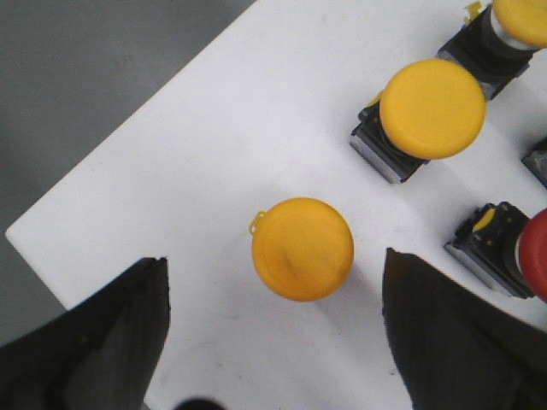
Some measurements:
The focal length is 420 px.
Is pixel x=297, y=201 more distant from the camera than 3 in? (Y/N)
Y
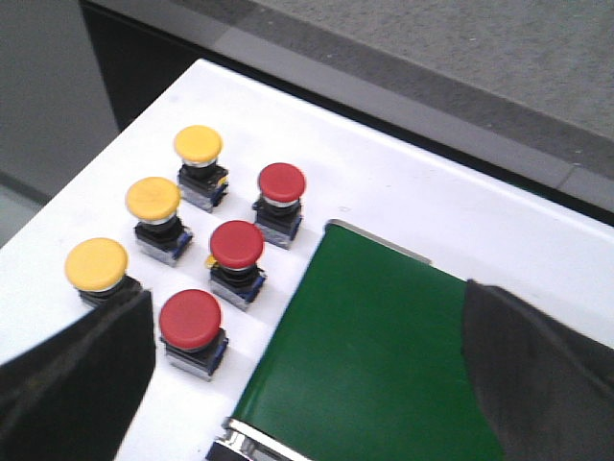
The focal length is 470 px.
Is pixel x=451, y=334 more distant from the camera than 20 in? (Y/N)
N
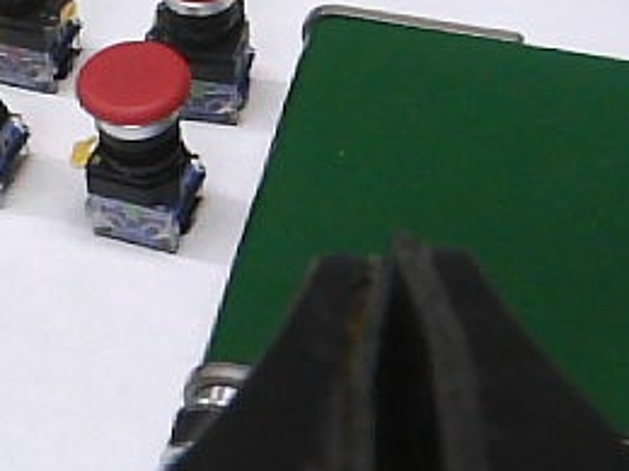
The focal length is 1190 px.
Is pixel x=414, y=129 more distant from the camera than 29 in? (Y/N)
N
